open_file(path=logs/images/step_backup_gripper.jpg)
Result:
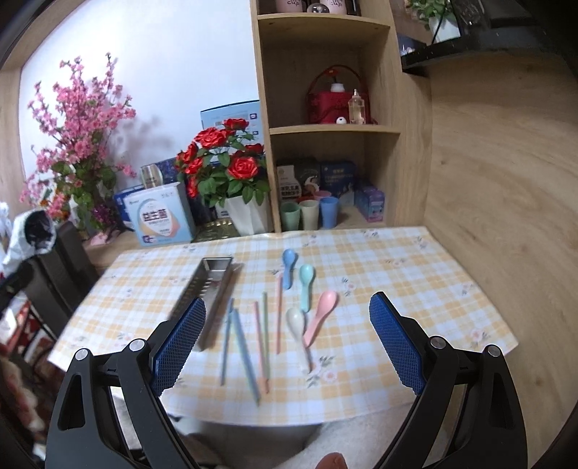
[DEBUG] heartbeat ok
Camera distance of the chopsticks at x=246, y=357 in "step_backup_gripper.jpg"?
0.372 m
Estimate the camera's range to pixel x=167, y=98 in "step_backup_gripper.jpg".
0.794 m
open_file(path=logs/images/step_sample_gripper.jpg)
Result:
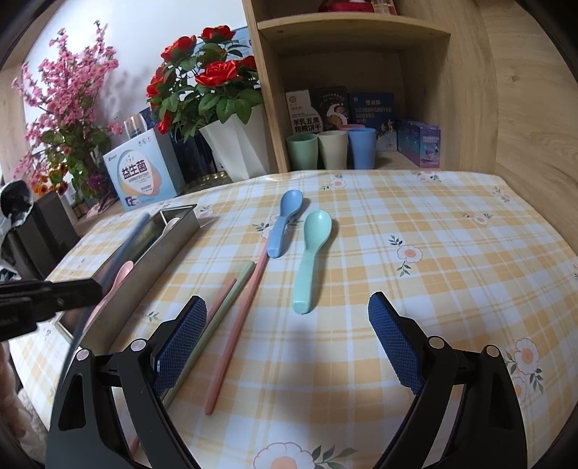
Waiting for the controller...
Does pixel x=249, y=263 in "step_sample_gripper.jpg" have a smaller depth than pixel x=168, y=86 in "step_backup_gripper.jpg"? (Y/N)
Y
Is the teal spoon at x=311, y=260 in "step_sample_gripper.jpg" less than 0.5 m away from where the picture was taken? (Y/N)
Y
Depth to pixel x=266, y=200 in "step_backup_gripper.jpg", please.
0.736 m
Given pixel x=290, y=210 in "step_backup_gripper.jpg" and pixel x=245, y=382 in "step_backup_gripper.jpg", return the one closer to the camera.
pixel x=245, y=382 in "step_backup_gripper.jpg"
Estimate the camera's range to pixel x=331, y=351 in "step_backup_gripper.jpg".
0.368 m
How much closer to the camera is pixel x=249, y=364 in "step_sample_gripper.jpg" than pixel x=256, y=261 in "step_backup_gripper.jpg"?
0.491 m
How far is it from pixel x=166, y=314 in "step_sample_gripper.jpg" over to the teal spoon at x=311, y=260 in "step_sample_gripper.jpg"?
0.168 m
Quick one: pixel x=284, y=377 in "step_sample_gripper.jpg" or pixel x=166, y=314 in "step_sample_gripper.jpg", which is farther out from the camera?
pixel x=166, y=314 in "step_sample_gripper.jpg"
